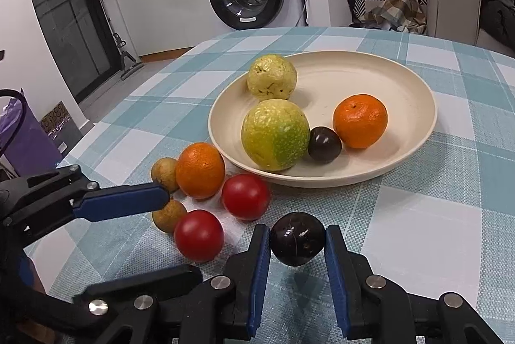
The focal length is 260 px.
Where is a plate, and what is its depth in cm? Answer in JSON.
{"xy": [329, 76], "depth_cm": 27.0}
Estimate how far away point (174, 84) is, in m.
0.35
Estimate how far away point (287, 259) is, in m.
0.11
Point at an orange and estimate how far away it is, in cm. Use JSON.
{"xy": [359, 118], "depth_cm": 16.8}
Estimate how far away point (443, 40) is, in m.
0.35
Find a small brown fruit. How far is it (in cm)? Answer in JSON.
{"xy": [166, 218], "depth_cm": 15.1}
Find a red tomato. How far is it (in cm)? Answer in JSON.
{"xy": [245, 194], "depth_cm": 15.1}
